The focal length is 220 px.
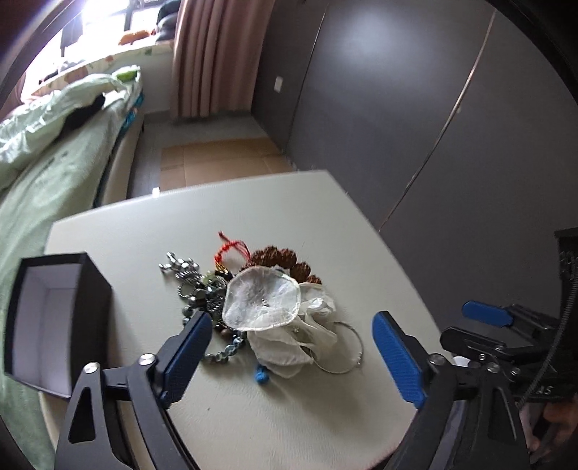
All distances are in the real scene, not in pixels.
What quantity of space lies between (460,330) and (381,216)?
624mm

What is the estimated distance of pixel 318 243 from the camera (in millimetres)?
253

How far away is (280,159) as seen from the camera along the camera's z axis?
3.821 ft

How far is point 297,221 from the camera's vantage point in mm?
267

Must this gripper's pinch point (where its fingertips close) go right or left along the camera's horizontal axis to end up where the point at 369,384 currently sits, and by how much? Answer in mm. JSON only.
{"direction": "right", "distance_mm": 72}

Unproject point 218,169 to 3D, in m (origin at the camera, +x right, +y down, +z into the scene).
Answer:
(-0.360, -0.405, 1.011)

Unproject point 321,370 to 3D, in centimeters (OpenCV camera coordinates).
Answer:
(2.7, 10.2, 17.0)

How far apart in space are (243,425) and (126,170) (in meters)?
0.937

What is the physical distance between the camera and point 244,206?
26.3 cm

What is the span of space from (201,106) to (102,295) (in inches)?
60.56

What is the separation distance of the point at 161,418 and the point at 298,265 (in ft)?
0.560

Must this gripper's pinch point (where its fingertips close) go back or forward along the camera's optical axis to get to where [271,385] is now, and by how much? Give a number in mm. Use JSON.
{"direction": "forward", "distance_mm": 25}

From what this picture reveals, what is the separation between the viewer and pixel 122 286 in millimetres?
170

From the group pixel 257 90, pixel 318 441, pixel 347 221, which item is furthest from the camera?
pixel 257 90

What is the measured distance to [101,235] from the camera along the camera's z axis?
192mm

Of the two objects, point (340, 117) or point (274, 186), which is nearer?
point (274, 186)

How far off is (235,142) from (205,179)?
1.330 feet

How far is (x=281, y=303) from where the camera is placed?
15.5 cm

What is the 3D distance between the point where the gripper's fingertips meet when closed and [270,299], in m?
0.031

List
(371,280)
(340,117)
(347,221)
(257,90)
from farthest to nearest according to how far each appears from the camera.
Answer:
1. (257,90)
2. (340,117)
3. (347,221)
4. (371,280)

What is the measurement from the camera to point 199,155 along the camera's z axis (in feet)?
3.474

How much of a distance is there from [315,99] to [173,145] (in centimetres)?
85.3

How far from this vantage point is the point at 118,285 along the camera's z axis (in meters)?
0.169

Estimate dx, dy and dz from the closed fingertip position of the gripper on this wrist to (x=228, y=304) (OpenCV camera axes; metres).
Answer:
(-0.043, 0.003, 0.020)

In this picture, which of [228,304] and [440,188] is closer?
[228,304]

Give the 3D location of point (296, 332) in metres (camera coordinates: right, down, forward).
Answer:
(0.004, 0.057, 0.151)

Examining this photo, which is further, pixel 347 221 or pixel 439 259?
pixel 439 259
